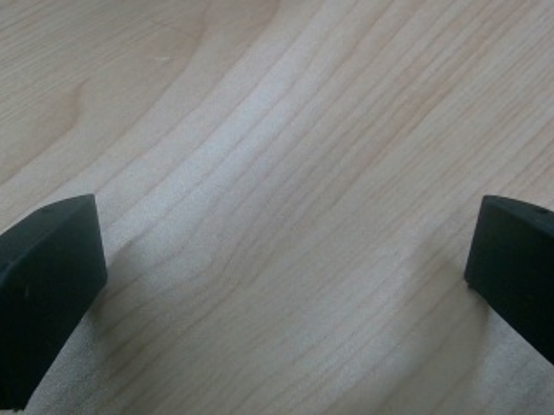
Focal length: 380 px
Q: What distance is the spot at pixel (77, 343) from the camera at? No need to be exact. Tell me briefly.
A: Measured from the camera, the spot at pixel (77, 343) is 10 cm away.
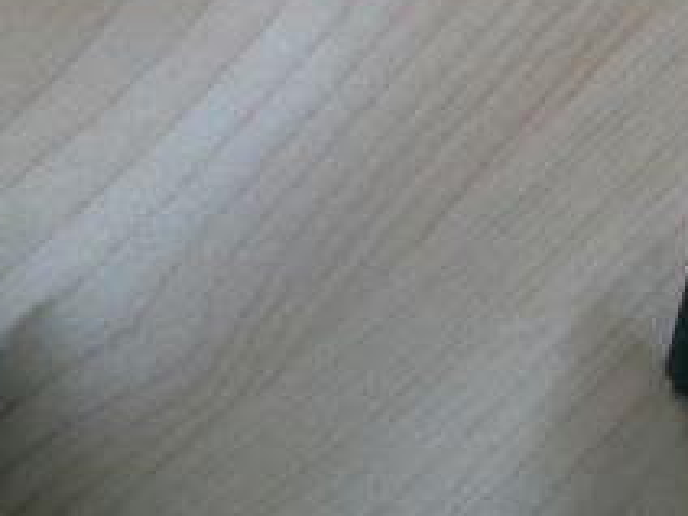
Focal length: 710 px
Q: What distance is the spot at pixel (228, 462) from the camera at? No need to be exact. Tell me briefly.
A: Measured from the camera, the spot at pixel (228, 462) is 11 cm away.
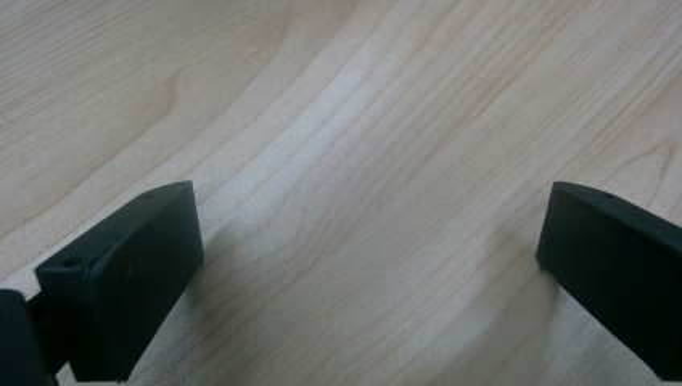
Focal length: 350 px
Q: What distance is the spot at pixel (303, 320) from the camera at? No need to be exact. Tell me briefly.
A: Measured from the camera, the spot at pixel (303, 320) is 10 cm away.
